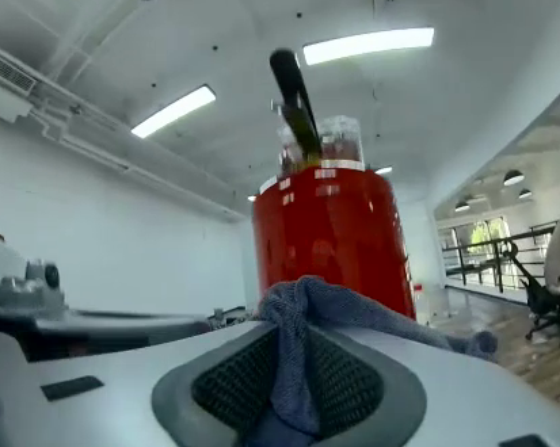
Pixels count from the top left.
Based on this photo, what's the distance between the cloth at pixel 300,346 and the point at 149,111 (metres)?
I get 4.00 m.
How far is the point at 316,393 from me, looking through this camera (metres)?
0.08 m from the camera.
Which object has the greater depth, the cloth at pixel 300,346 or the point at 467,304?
The point at 467,304 sits farther back.
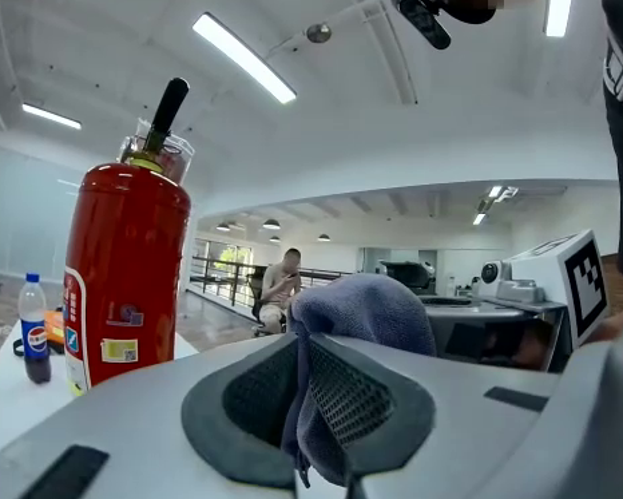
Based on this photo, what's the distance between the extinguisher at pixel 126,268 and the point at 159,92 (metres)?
I get 4.38 m.
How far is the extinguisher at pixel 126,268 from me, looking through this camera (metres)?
0.14 m from the camera.
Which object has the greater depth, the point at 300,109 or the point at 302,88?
The point at 300,109 sits farther back.
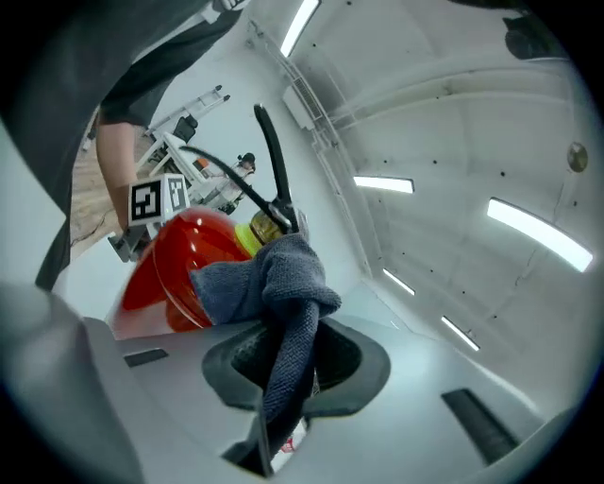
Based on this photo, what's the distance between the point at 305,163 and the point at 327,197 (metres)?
I get 1.09 m.
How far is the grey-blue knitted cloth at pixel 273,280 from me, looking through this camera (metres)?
0.09 m from the camera.
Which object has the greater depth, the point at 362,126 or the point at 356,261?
The point at 356,261 sits farther back.
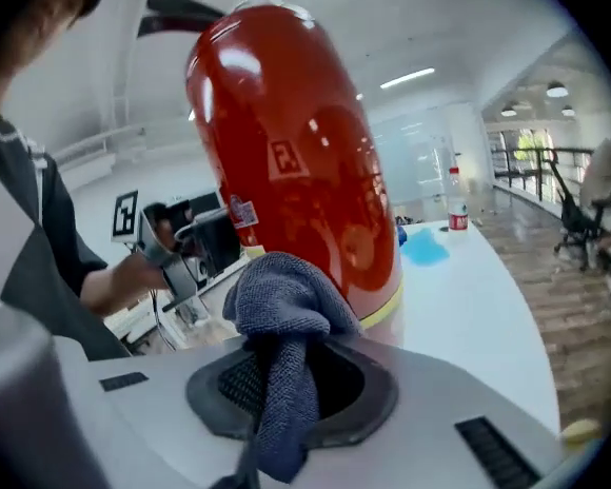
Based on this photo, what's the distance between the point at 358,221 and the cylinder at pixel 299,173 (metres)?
I get 0.05 m.
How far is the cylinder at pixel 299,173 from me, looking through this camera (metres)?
0.09 m from the camera.
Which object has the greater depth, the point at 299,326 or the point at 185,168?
The point at 185,168 sits farther back.
